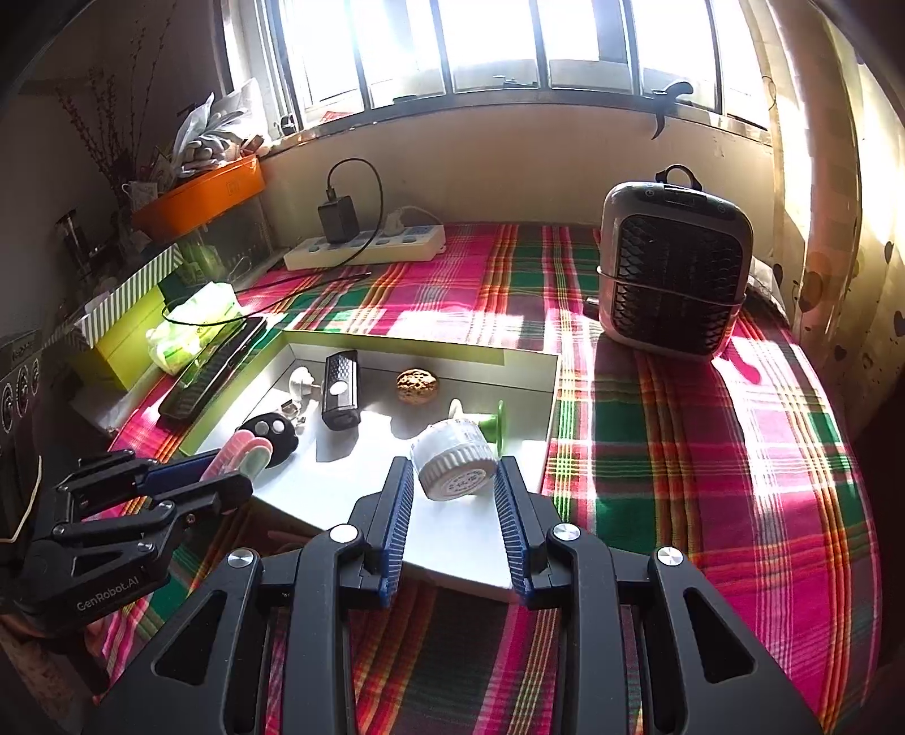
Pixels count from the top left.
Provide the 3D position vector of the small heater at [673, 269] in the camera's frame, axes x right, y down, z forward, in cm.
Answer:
(15.4, -7.6, 19.6)
